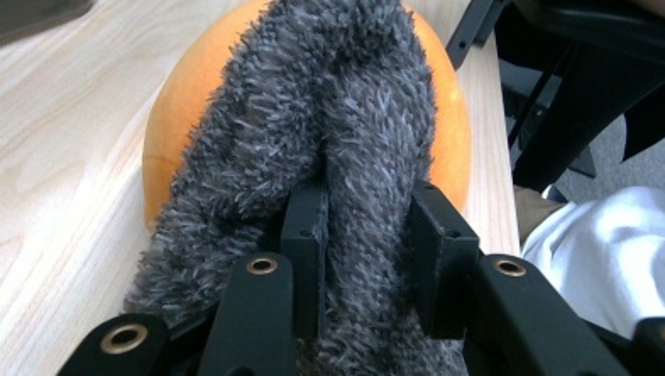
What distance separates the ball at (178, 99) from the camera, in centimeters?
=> Looks like 12.3 cm.
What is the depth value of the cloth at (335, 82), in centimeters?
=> Its depth is about 9.0 cm.
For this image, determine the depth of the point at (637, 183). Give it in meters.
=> Roughly 1.373 m from the viewpoint.
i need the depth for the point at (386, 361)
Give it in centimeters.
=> Around 8.4 cm.
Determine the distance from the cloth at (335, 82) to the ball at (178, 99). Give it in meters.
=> Roughly 0.062 m in a straight line.
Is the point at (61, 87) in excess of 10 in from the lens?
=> No
